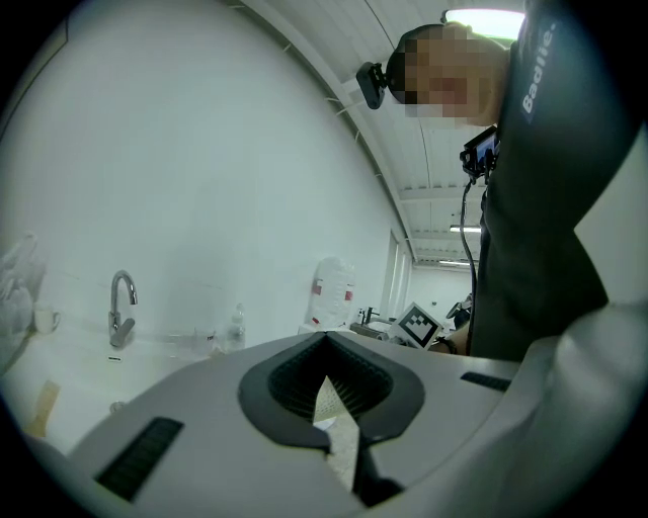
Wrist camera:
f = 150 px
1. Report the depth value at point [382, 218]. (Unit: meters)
2.279 meters.
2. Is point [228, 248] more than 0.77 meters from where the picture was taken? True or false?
False.
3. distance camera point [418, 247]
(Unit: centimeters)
414.4 centimeters.
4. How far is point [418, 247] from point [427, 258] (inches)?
16.8 inches.
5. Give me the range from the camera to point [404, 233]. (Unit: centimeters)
369.7 centimeters.
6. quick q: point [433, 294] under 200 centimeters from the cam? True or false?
False.
